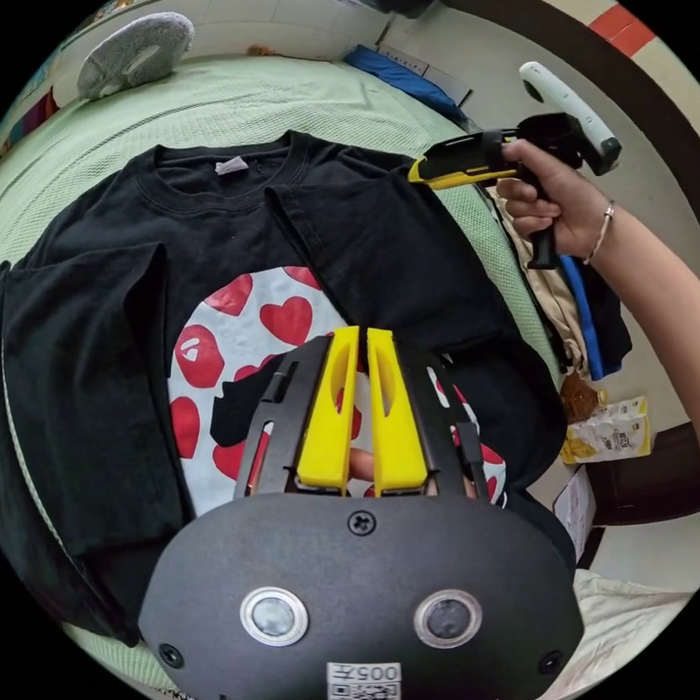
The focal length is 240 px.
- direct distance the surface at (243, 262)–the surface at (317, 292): 72mm
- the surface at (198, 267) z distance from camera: 173mm
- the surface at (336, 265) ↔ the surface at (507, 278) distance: 287mm
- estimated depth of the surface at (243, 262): 188mm
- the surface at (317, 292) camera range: 203mm
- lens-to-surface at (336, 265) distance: 211mm
